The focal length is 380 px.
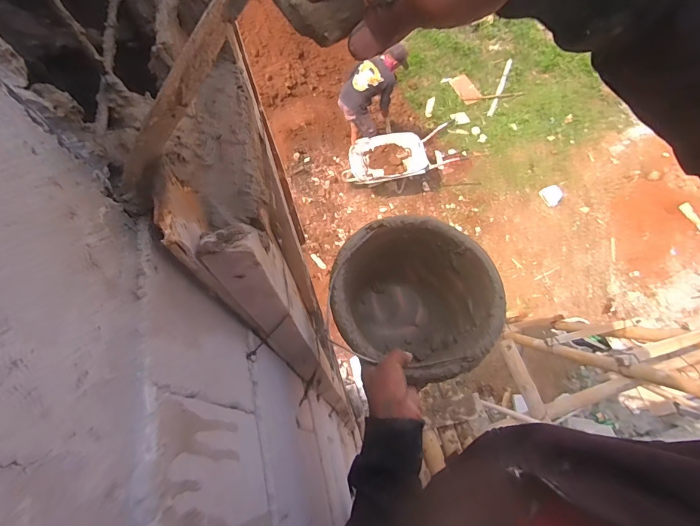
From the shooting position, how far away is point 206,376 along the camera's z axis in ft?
0.931

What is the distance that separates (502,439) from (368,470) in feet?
0.483

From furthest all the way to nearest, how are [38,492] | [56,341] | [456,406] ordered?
[456,406] > [56,341] > [38,492]

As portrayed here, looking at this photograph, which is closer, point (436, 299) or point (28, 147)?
point (28, 147)

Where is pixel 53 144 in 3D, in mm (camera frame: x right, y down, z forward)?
(-146, -58, 188)

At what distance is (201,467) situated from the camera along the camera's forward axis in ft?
0.776

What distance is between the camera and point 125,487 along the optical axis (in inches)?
6.88

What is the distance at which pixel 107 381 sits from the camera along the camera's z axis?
18.1cm

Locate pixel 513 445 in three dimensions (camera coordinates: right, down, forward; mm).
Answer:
(159, 177, 374)

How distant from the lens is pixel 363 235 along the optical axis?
0.585 m

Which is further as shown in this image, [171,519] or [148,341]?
[148,341]

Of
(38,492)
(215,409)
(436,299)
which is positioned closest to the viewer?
(38,492)

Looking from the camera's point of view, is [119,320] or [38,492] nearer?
[38,492]

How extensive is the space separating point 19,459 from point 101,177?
0.496 feet

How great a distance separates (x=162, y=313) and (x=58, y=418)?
0.095 m

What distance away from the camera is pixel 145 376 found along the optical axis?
20.6 centimetres

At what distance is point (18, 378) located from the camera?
136mm

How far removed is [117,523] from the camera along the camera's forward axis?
0.165m

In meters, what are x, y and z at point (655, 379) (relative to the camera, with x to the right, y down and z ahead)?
(1.064, 0.404, 1.335)

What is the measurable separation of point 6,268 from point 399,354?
41.7 centimetres

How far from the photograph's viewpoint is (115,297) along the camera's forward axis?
0.669ft

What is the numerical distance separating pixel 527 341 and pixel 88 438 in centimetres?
247.3

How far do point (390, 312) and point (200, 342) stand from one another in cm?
46.7
